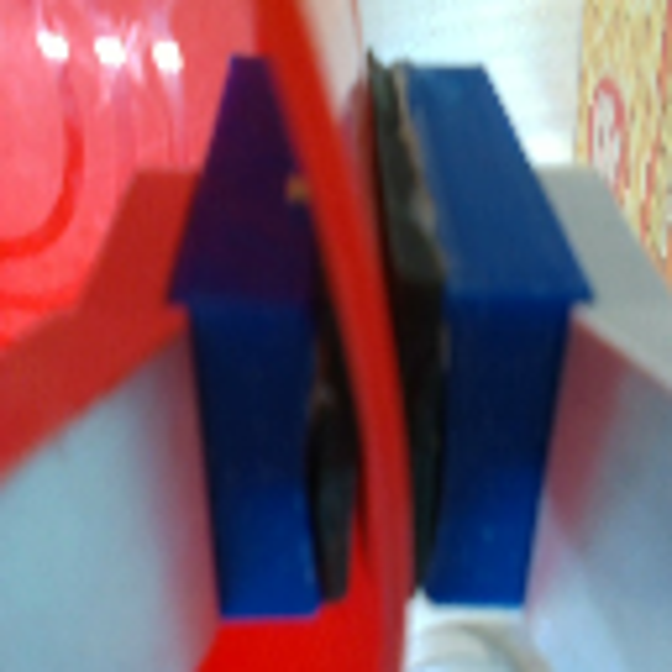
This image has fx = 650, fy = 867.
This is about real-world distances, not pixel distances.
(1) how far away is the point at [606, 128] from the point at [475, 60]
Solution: Just about 70 mm.
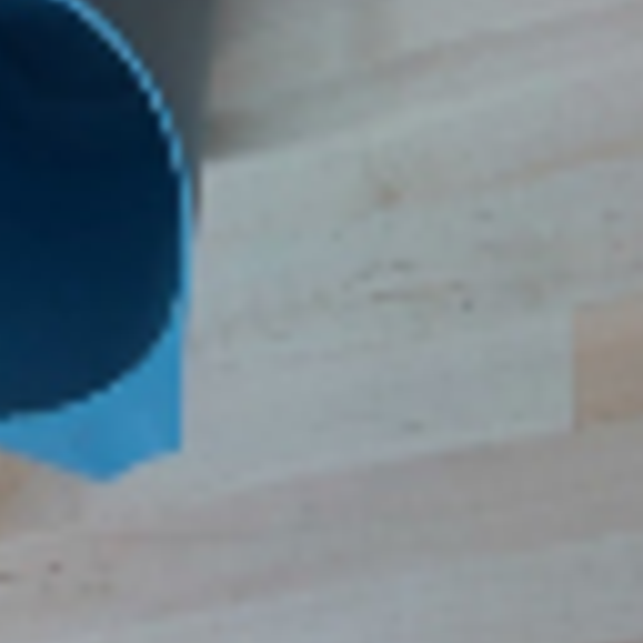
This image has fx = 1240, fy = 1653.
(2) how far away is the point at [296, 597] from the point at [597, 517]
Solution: Just about 103 mm.
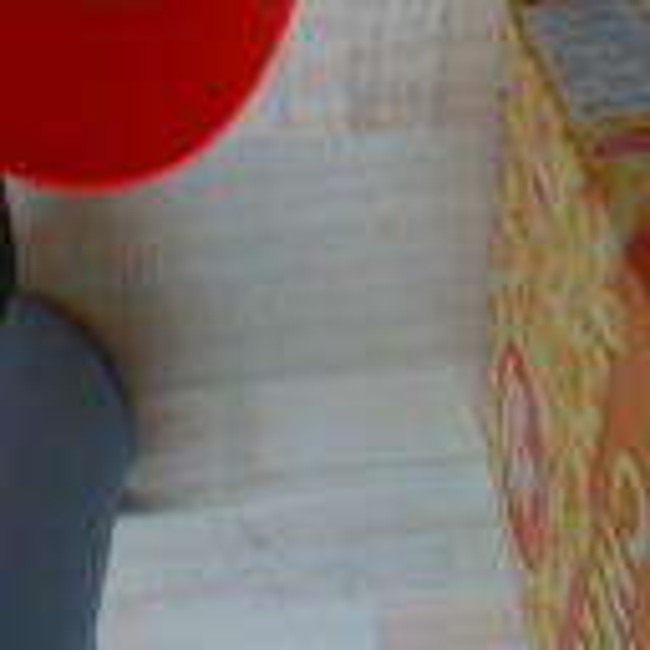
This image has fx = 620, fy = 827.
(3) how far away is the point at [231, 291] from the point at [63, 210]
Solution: Just about 54 mm.
